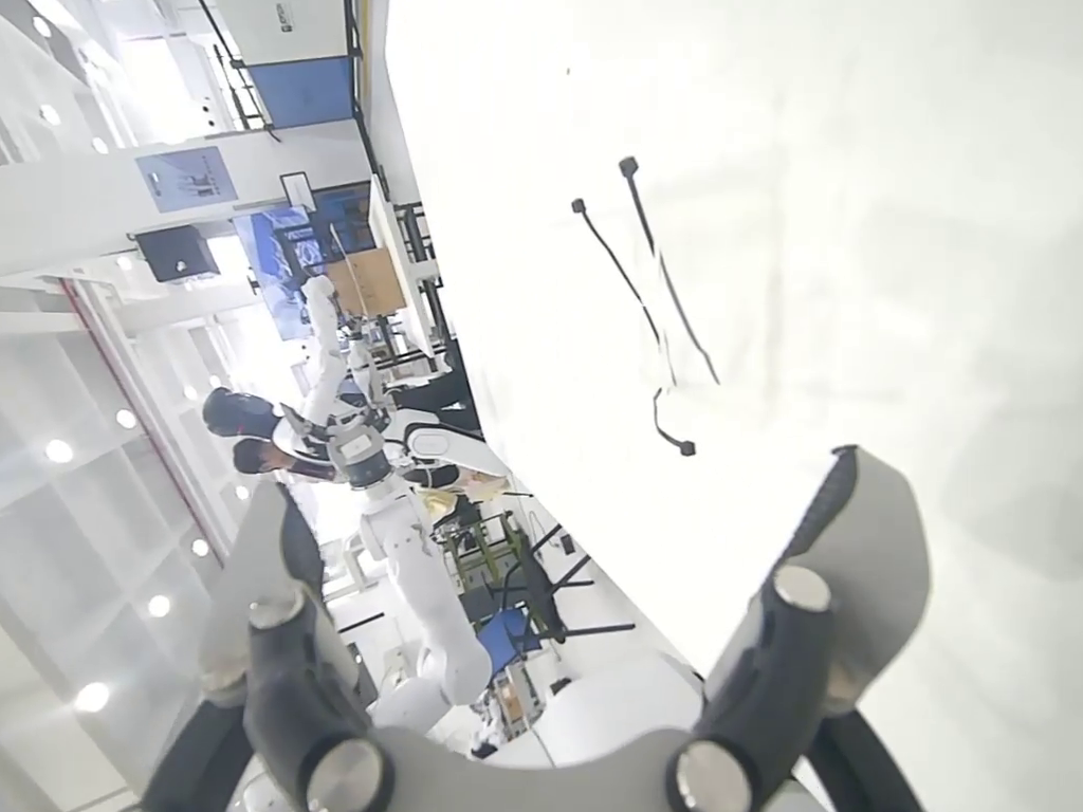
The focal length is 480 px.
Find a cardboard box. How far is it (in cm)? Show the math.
Location: (367, 274)
Edge pixels: (354, 254), (376, 316)
Size in the image = sqrt((376 - 354)^2 + (316 - 254)^2) = 66 px
True size: about 23.0 cm
Distance = focal length * true size / size in the image = 480 * 23.0 / 66 = 167.3 cm
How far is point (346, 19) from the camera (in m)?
3.36
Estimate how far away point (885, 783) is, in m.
0.07
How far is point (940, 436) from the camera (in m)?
0.13
